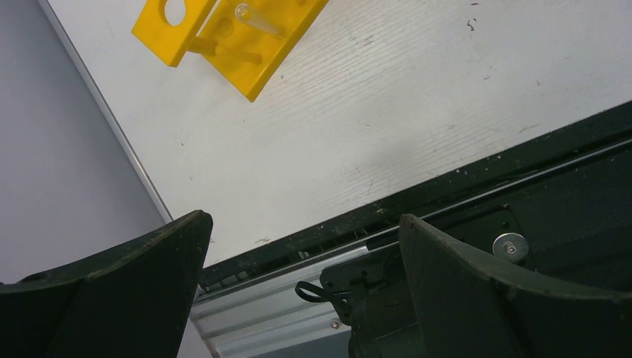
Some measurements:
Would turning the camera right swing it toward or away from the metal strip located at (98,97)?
away from
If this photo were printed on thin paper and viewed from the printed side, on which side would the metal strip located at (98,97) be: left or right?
left
